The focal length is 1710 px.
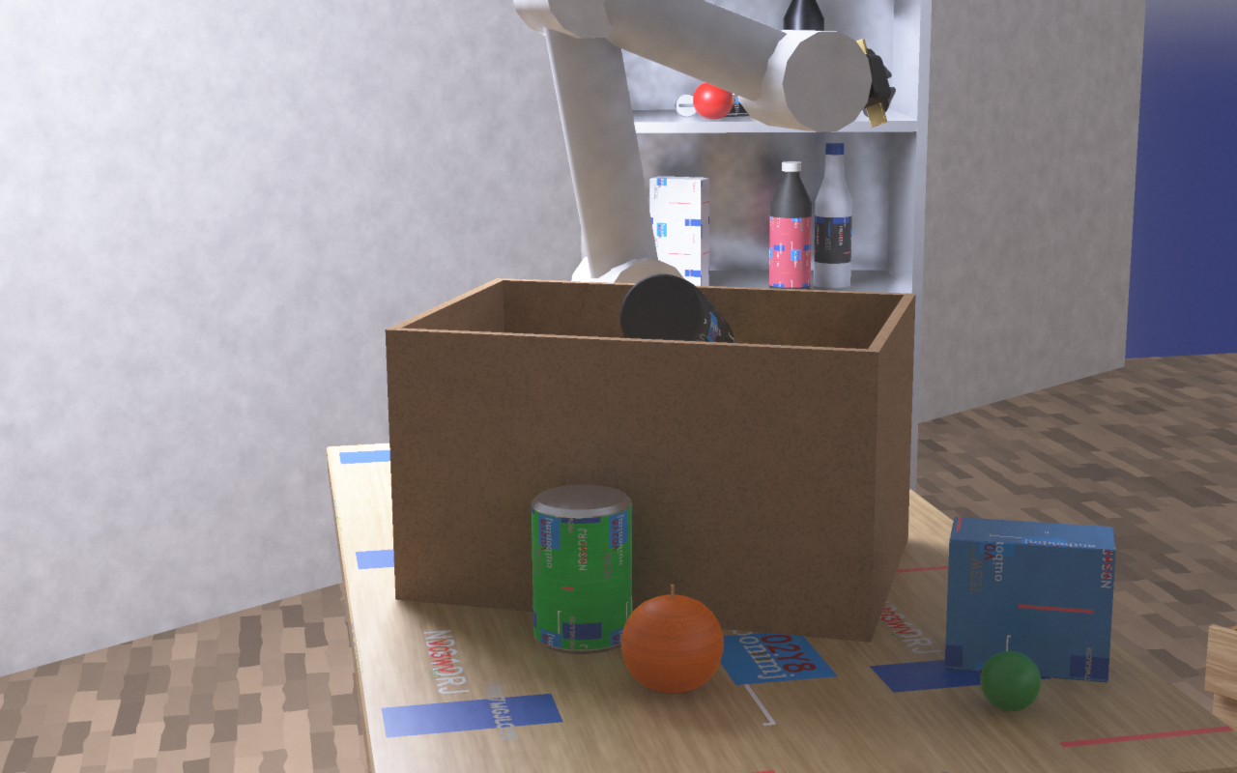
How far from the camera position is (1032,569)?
1.18 meters

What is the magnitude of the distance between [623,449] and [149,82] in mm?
2427

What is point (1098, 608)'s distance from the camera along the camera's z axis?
3.867ft

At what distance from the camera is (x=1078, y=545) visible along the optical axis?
1.18m

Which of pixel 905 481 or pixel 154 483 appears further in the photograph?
pixel 154 483

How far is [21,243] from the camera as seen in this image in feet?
10.81

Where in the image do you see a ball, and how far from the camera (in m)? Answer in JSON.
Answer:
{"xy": [1010, 680], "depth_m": 1.123}

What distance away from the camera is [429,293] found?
3988mm

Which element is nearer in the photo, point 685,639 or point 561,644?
point 685,639

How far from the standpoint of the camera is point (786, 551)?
127.0 cm

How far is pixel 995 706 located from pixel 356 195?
2867mm

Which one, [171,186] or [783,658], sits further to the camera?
[171,186]

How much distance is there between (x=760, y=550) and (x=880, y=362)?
0.551ft

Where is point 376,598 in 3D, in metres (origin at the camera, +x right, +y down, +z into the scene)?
(-0.194, 0.170, 1.370)

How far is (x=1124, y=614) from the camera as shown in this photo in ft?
12.15

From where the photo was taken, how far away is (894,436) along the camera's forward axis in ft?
4.44

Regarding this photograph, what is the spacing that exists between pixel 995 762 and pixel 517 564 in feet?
1.39

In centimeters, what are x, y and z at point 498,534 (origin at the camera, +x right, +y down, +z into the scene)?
(-9.4, 11.6, 133.0)
